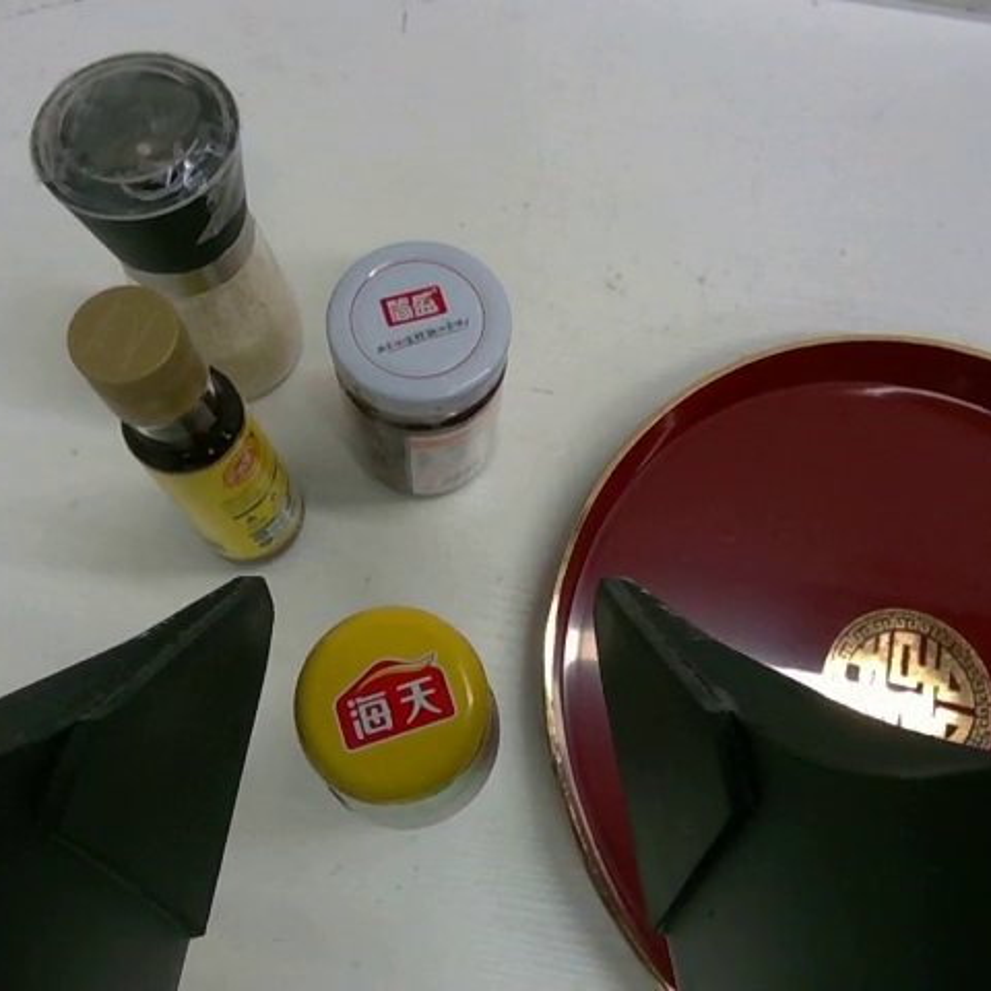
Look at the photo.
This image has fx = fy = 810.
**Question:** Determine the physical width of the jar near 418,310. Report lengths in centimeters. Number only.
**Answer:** 5.5

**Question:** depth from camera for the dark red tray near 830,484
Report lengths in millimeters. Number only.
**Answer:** 349

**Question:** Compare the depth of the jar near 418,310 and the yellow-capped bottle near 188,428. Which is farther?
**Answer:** jar

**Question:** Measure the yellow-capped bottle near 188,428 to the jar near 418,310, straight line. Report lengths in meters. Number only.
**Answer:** 0.085

